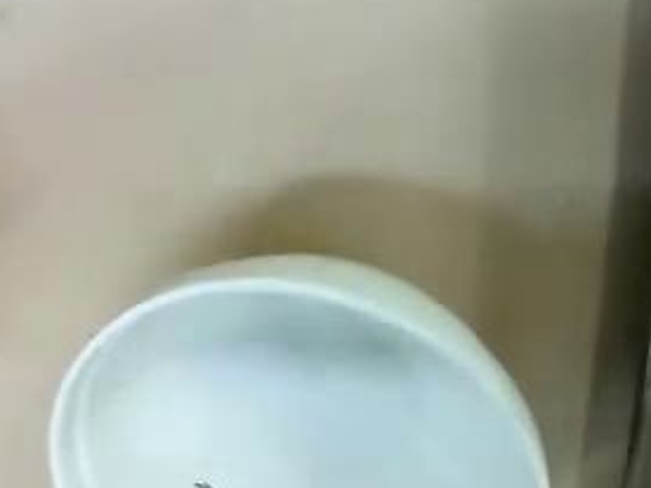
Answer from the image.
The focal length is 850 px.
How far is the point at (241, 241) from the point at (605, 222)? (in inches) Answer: about 3.5 in
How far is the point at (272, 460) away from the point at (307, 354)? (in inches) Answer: about 1.5 in
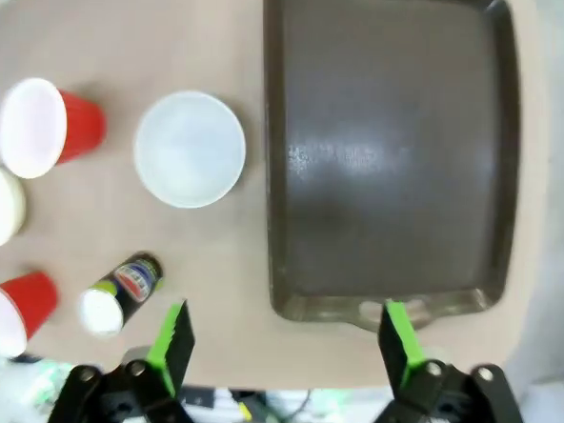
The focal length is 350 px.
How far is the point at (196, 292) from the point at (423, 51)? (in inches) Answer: about 15.3 in
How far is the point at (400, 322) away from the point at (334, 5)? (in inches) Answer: about 13.5 in
